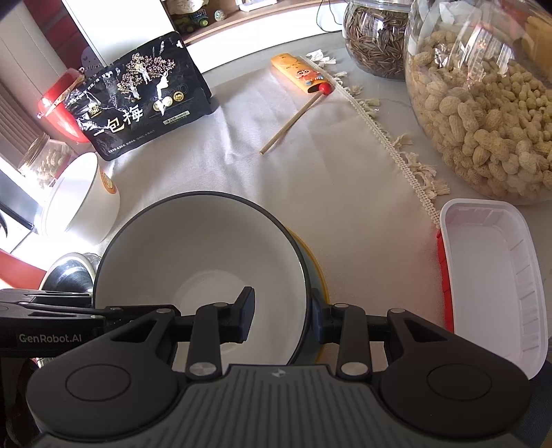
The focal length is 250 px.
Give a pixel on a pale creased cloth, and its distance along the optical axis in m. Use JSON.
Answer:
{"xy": [276, 165], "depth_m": 0.309}

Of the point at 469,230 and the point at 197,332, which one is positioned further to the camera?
the point at 469,230

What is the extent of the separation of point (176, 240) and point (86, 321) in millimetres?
88

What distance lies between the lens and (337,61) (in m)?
0.40

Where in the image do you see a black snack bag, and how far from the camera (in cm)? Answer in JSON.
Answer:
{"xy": [138, 97], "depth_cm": 33.3}

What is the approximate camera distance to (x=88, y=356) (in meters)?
0.05

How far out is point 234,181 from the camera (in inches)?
12.32

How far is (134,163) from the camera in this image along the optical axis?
389 mm

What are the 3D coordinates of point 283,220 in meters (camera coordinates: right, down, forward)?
(0.005, -0.013, 0.274)

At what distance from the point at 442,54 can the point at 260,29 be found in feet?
4.84

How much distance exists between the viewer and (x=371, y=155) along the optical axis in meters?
0.28

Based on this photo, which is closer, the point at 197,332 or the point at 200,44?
the point at 197,332

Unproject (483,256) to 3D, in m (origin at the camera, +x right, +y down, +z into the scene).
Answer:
(0.212, 0.025, 0.203)

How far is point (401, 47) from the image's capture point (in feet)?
0.91

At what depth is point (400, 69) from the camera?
31.6 centimetres

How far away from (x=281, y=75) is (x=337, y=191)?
0.28 metres

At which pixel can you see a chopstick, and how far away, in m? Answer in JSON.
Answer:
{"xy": [293, 120], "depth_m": 0.333}

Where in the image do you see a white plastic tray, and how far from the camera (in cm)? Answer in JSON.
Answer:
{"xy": [497, 275], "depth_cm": 19.1}

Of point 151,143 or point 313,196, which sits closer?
point 313,196

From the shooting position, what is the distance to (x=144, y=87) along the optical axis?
1.064 ft

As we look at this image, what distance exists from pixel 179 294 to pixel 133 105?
350 millimetres
